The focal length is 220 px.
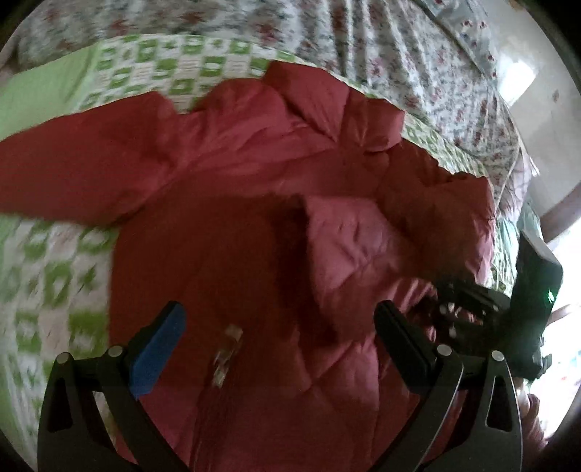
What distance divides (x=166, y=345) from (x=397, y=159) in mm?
395

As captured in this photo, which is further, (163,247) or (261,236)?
(261,236)

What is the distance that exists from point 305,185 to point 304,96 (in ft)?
0.465

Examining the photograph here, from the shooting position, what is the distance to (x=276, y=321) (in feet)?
0.528

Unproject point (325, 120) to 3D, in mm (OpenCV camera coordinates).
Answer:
(64, -164, 279)

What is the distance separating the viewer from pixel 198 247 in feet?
0.524

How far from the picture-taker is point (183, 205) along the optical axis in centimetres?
16.6

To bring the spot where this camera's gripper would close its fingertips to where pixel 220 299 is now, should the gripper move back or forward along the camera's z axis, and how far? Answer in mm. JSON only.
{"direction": "forward", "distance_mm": 22}

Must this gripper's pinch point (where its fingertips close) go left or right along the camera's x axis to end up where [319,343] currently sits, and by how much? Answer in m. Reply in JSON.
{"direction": "right", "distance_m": 0.033}

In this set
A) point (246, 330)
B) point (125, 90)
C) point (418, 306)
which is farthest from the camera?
point (125, 90)

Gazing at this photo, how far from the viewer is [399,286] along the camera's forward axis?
0.175 metres

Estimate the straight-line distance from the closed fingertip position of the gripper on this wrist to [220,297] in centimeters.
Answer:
4.9

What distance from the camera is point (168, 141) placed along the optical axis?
171 mm

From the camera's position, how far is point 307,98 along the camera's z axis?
10.19 inches

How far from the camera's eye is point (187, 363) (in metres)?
0.129

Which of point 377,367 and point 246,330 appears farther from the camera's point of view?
point 377,367

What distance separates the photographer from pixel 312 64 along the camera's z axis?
0.324m

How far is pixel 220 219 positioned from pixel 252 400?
14.1 centimetres

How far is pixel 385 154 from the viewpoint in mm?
326

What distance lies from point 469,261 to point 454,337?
10.4cm

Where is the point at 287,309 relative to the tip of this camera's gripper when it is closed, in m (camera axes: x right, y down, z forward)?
(0.006, 0.021, 0.037)

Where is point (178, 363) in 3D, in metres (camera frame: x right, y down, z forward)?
(-0.070, 0.087, 0.126)

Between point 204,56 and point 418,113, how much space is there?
515mm

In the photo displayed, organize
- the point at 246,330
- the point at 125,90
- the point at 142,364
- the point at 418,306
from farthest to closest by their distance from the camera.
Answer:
the point at 125,90, the point at 418,306, the point at 246,330, the point at 142,364

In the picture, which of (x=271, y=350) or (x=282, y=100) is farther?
(x=282, y=100)

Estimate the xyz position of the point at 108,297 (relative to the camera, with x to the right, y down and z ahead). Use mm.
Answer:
(-147, 52, 145)

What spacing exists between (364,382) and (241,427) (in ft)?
0.381
